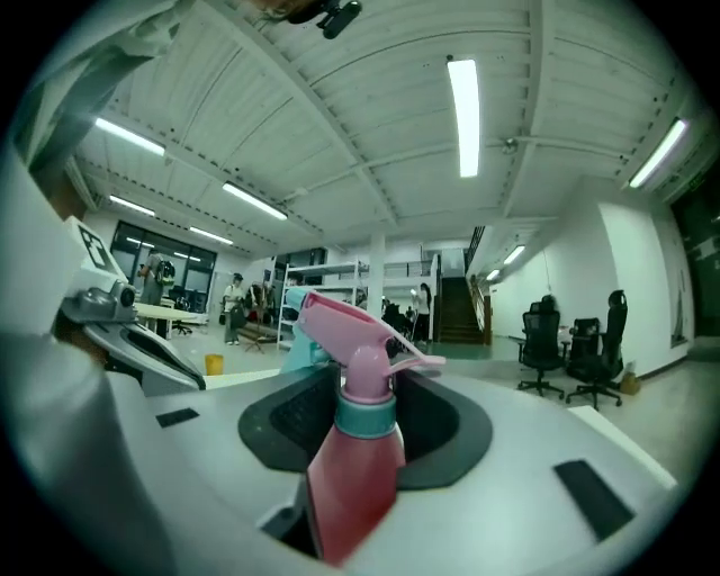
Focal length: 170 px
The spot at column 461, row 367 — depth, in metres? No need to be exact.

2.5 m

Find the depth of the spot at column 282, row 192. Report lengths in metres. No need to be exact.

2.5 m

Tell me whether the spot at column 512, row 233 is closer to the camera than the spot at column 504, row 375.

no

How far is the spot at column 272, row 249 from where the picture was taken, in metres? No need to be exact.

4.3 m

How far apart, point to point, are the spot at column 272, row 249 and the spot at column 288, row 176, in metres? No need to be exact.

2.7 m

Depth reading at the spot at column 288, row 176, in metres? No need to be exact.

2.1 m

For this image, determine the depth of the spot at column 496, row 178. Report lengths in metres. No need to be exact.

1.9 m

